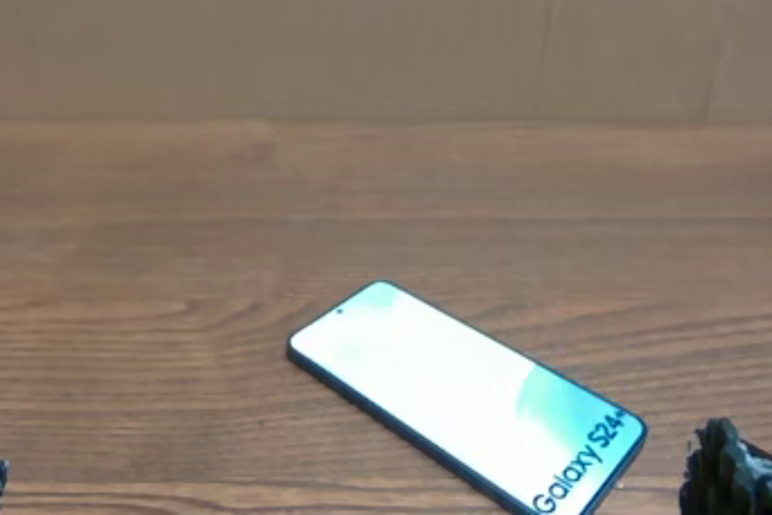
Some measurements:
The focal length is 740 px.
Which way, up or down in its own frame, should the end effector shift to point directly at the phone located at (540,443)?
down
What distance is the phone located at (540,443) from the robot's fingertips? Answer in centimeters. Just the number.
24.0
